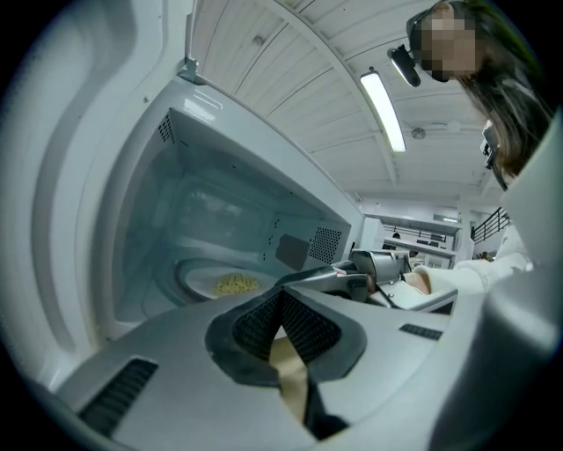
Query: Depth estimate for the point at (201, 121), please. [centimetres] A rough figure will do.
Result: 8 cm
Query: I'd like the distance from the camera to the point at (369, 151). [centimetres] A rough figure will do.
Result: 203 cm
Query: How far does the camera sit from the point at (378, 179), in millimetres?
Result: 2633 mm
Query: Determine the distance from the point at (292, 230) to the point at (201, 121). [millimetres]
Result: 295 mm
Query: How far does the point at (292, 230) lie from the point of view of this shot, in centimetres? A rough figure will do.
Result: 34 cm
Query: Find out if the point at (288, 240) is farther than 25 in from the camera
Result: no
